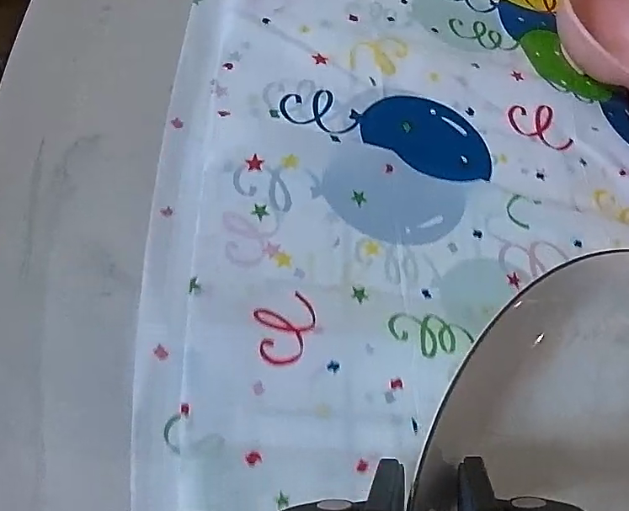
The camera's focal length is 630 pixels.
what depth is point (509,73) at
The depth is 255 mm.
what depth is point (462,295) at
The depth is 204 mm.
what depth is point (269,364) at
The depth is 177 mm.
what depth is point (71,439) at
The depth is 154 mm.
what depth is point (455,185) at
The depth is 222 mm.
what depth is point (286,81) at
The depth is 220 mm.
